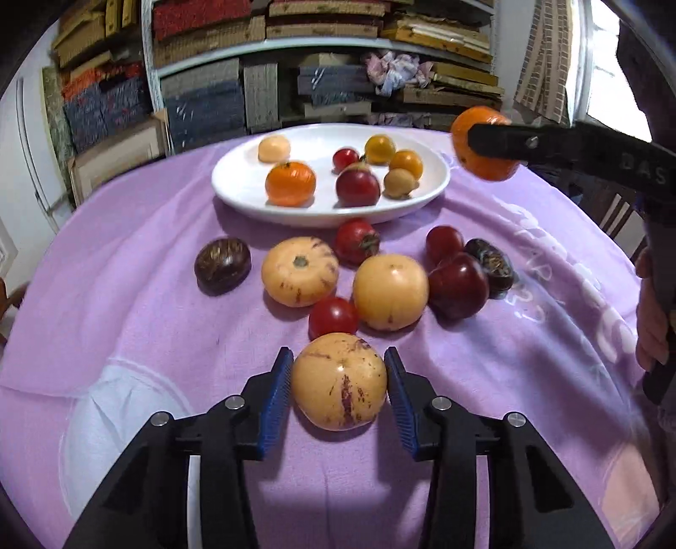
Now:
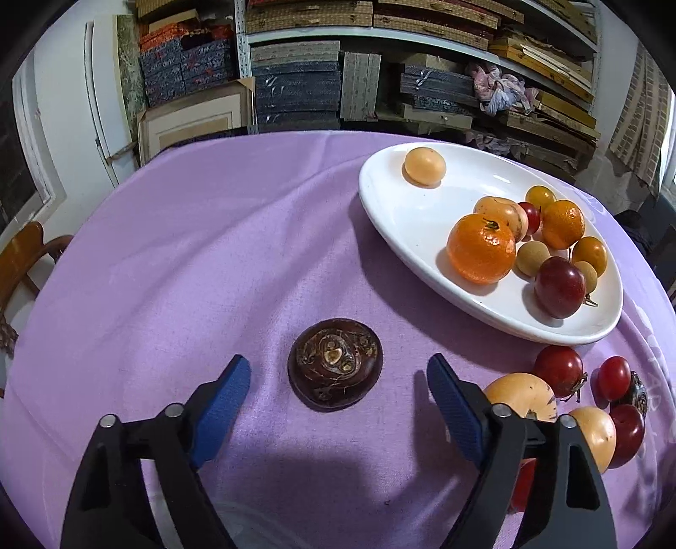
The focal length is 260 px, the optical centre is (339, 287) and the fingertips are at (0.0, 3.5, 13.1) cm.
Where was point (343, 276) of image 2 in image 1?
[204, 232]
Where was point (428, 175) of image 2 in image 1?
[275, 154]
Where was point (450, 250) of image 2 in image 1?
[267, 191]
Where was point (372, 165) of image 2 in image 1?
[224, 158]
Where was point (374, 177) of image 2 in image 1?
[227, 167]
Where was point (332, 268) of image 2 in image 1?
[198, 230]
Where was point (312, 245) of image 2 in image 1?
[188, 221]
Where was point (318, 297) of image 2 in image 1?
[188, 246]
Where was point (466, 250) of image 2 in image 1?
[271, 186]
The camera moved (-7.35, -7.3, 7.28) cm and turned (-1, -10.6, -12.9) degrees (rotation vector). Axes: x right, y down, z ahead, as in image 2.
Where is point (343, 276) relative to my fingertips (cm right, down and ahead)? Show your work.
In image 1: (204, 232)
Lens distortion: too large to triangulate
Depth by eye ≈ 16.1 cm
Right of the camera = (x - centre x) · depth / focal length = (343 - 339) · 16.1 / 260 = 0.2 cm
Down from the camera = (y - centre y) · depth / focal length = (276 - 287) · 16.1 / 260 = -0.7 cm
From the fingertips = (right, down, depth) - fingertips = (0.2, -0.7, 16.1) - (0.0, 3.5, 13.1) = (0.2, -4.2, 3.0) cm
Between the fingers? no
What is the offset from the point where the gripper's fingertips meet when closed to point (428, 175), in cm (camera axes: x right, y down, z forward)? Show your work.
In image 1: (275, 154)
Lens distortion: too large to triangulate
Depth by eye ≈ 22.4 cm
Right of the camera ≈ 8.6 cm
Down from the camera ≈ -10.9 cm
From the fingertips = (right, down, depth) - fingertips = (8.6, -10.9, 22.4) - (0.0, 3.5, 13.1) = (8.6, -14.4, 9.3) cm
Between the fingers? no
